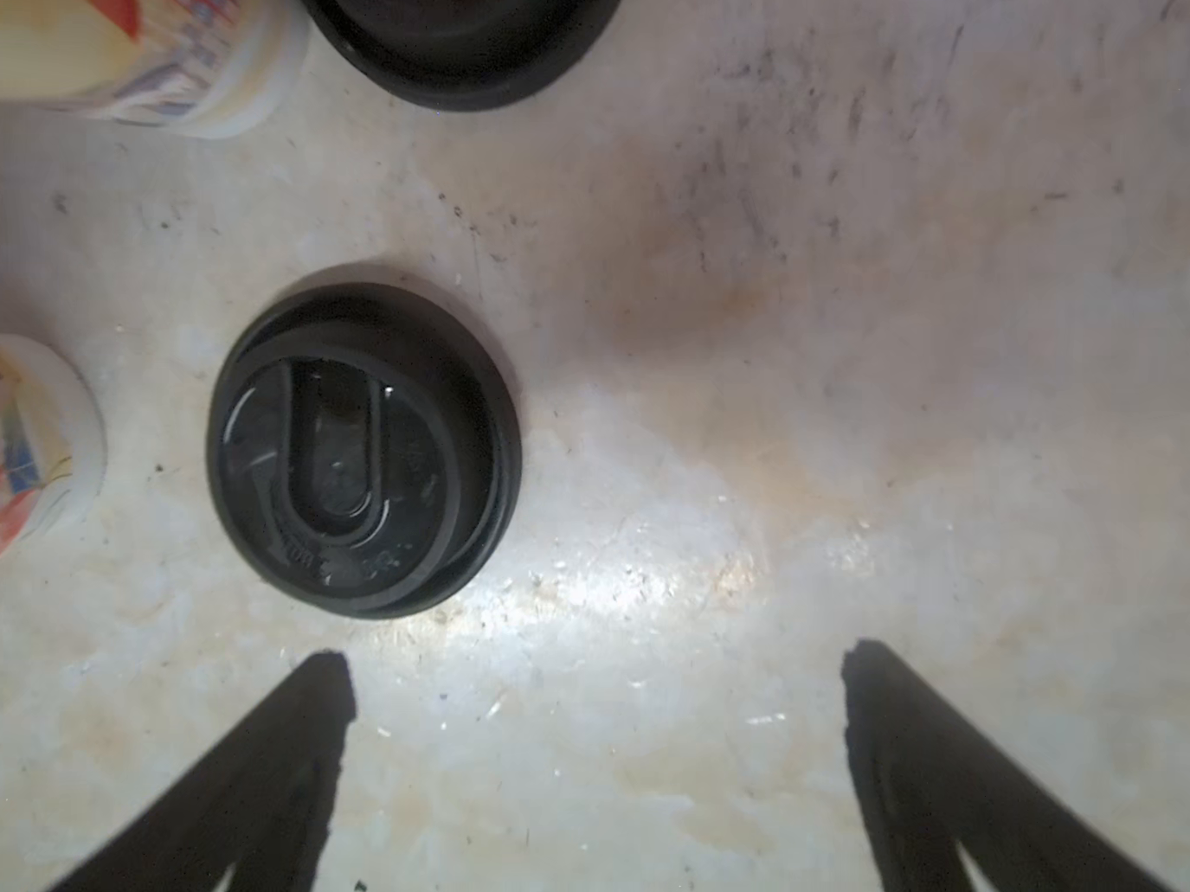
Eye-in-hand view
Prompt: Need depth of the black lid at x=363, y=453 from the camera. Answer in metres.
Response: 0.155 metres

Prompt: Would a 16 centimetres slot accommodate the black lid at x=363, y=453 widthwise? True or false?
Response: true

